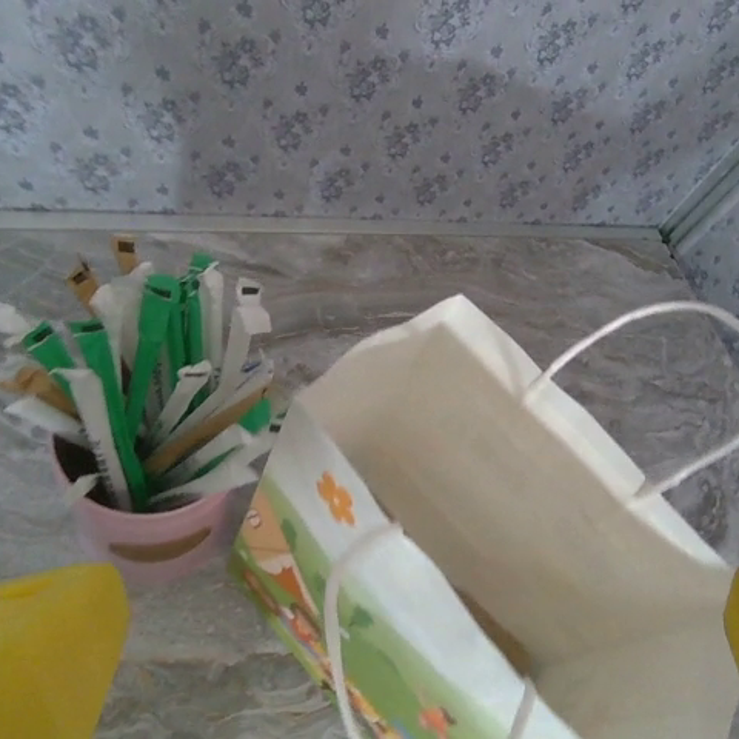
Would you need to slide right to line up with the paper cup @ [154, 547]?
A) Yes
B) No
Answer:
B
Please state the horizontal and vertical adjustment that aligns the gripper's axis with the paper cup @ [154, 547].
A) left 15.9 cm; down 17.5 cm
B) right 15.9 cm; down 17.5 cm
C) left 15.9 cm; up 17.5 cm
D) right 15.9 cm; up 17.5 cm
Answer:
A
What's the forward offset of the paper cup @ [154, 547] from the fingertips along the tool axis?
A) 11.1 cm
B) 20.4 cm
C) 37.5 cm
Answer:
B
